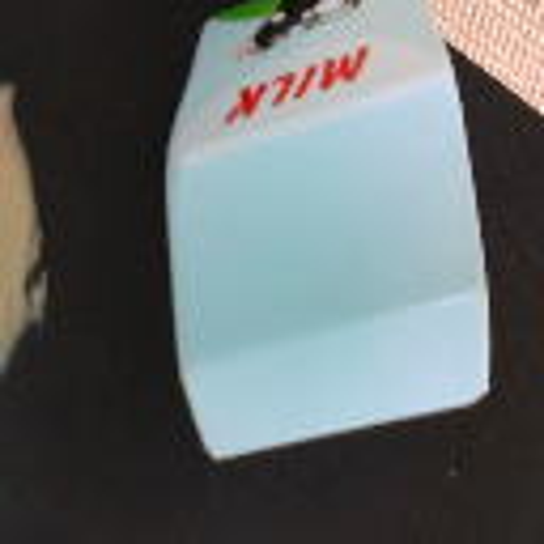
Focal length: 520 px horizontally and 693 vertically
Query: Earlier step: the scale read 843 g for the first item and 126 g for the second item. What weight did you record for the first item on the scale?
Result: The first item weighed 843 g.
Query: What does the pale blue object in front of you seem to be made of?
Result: Cardboard or stiff paper
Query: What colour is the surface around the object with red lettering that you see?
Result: Black
Query: Quick one: depth of the point at (359, 125)?
Result: About 7.7 centimetres.
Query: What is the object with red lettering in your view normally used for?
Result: It is normally used to hold milk.
Query: I want the one farther from the camera, the carton at (320, 244) or the point at (146, 133).
Result: The point at (146, 133).
